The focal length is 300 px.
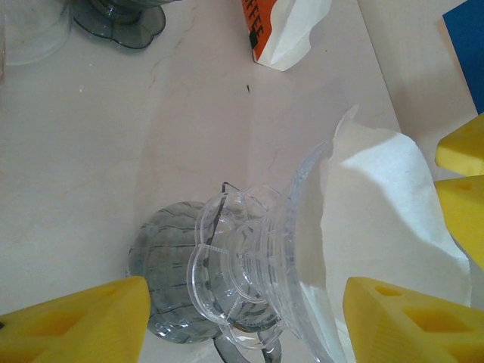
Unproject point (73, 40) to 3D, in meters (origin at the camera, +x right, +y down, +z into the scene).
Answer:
(-0.141, -0.118, 0.246)

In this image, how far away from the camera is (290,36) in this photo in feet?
1.192

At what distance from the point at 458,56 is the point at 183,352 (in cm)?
71.4

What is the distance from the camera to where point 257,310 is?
0.170m

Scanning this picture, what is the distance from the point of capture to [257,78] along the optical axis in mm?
383

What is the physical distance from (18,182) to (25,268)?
0.057 meters

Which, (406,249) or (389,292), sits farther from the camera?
(406,249)

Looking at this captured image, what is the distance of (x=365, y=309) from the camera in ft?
0.256

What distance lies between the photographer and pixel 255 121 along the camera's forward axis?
0.360m

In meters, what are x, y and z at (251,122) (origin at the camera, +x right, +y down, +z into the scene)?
(0.011, -0.069, 0.355)

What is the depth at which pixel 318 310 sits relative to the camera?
0.092 meters

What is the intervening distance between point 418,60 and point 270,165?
516 millimetres

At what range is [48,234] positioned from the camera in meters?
0.202

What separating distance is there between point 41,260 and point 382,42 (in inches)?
30.57

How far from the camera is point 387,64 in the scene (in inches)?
27.25

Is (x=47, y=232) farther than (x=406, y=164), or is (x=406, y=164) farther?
(x=47, y=232)
